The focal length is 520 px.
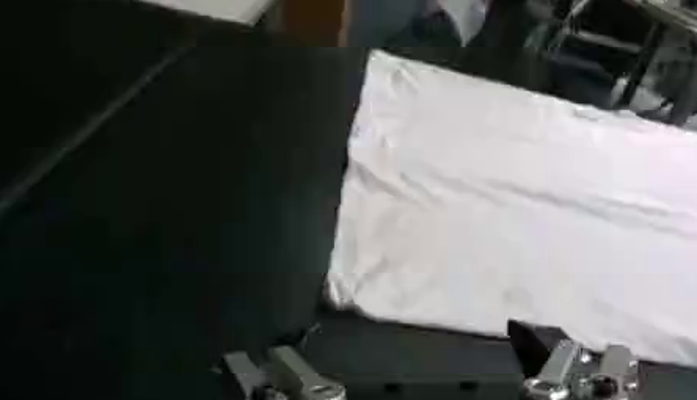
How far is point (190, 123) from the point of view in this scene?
426mm

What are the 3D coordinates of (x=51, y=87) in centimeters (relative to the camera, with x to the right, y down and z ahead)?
(-23.6, -9.0, 43.6)

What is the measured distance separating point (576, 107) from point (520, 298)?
330mm

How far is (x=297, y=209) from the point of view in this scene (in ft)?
1.187

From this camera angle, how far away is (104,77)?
0.462 m

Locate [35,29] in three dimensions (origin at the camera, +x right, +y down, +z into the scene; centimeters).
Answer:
(-29.2, -16.0, 51.5)

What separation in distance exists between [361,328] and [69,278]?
0.162m

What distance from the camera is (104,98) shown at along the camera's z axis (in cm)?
43.5

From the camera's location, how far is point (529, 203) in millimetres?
403

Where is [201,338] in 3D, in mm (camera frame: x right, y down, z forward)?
(-75, 72, 275)

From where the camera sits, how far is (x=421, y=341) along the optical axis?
11.26 inches

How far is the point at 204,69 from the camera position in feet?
1.650

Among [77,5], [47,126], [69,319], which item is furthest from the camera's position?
[77,5]

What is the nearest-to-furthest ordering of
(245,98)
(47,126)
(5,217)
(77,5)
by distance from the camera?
(5,217)
(47,126)
(245,98)
(77,5)

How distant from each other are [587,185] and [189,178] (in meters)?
0.324

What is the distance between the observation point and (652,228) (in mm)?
397

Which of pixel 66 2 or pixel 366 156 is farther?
pixel 66 2

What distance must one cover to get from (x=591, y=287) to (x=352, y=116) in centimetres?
24.9

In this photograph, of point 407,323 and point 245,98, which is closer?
point 407,323

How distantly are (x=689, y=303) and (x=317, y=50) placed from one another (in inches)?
16.84

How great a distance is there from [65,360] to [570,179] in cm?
38.8

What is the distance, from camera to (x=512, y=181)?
424 mm

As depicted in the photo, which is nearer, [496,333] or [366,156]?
[496,333]
